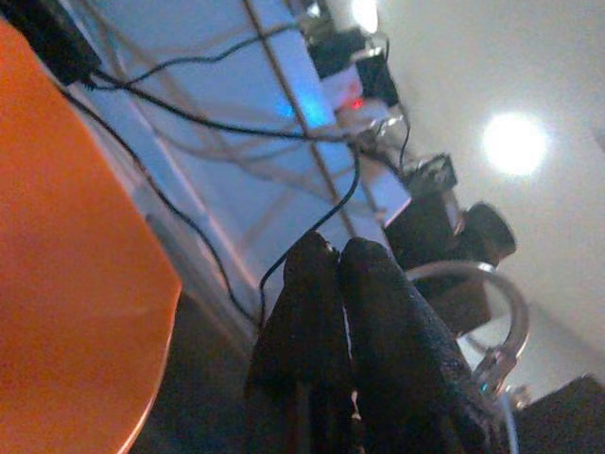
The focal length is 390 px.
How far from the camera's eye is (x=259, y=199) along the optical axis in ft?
1.65

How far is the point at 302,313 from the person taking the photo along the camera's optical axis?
0.07 meters

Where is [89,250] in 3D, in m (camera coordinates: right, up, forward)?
(-0.110, -0.012, 0.195)

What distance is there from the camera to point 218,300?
48.2cm

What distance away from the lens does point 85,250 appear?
19.4 centimetres

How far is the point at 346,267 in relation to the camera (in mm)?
86

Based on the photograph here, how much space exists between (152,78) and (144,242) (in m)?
0.27

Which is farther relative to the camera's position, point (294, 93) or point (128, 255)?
point (294, 93)

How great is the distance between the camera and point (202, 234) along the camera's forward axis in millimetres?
492

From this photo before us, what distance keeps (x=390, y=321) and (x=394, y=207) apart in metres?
0.45

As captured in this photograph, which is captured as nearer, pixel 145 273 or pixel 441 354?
pixel 441 354

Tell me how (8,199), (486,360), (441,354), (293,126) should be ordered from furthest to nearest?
(293,126), (486,360), (8,199), (441,354)

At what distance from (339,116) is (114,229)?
32.6 centimetres

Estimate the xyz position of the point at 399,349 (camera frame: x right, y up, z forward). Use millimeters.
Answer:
(15, -20, 62)

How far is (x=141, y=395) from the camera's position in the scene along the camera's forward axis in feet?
0.53

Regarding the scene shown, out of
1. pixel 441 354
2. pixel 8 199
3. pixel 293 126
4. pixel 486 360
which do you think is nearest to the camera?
pixel 441 354

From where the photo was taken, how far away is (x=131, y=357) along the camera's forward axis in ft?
0.58

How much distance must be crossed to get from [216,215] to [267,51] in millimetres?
209

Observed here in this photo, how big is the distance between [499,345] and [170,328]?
32.7 cm

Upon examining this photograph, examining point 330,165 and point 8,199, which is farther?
point 330,165

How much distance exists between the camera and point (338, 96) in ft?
1.56

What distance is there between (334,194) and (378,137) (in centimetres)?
9.2

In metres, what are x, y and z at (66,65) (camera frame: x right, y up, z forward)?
(-0.219, 0.147, 0.351)
